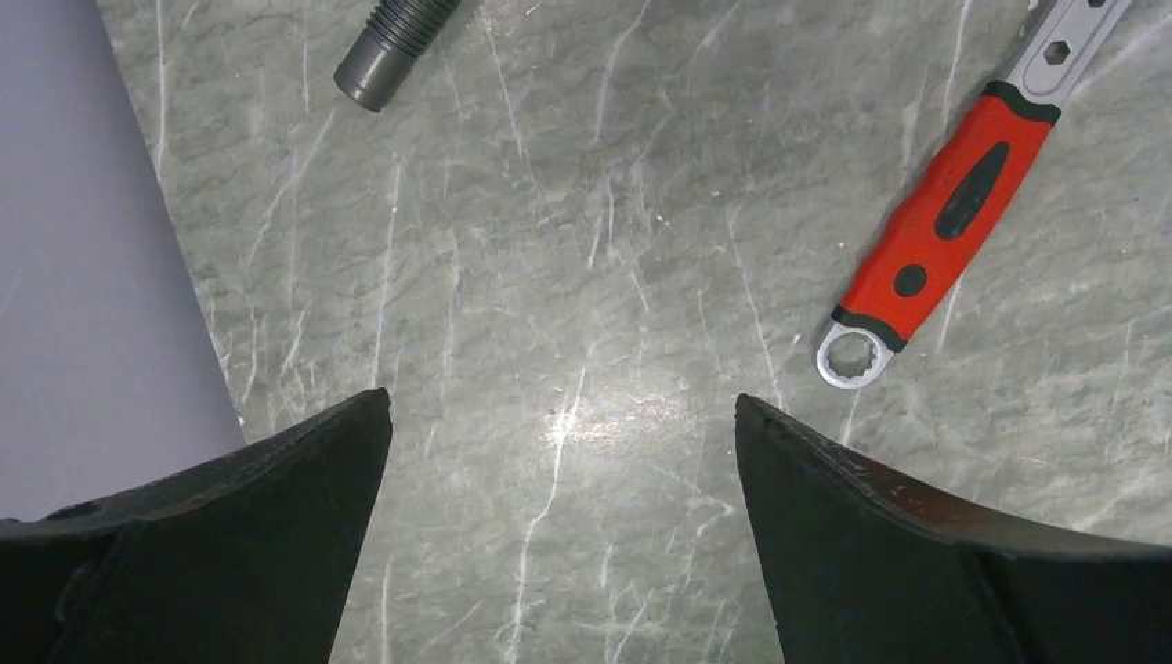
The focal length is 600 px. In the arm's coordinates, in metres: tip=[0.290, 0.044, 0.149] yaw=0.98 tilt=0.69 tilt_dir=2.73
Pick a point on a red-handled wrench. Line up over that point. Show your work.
Red-handled wrench: at (941, 222)
Spot straight below the gripper: (617, 312)
Gap right in the picture ≈ 0.133 m
Gap up in the picture ≈ 0.044 m
Picture right, in the arm's axes = (cos(yaw), sin(yaw)) = (cos(0.98), sin(0.98)) = (0.557, 0.830)
Picture up, in the arm's axes = (-sin(yaw), cos(yaw)) = (-0.830, 0.557)
Move = gap right · picture right + gap up · picture up = 0.133 · (0.557, 0.830) + 0.044 · (-0.830, 0.557) = (0.038, 0.135) m
Goal = tip + move = (0.290, 0.044) + (0.038, 0.135) = (0.328, 0.179) m
Distance to move = √(0.038² + 0.135²) = 0.140 m
Lined up before the move (within 0.02 m)? 0.140 ≥ 0.02, so no
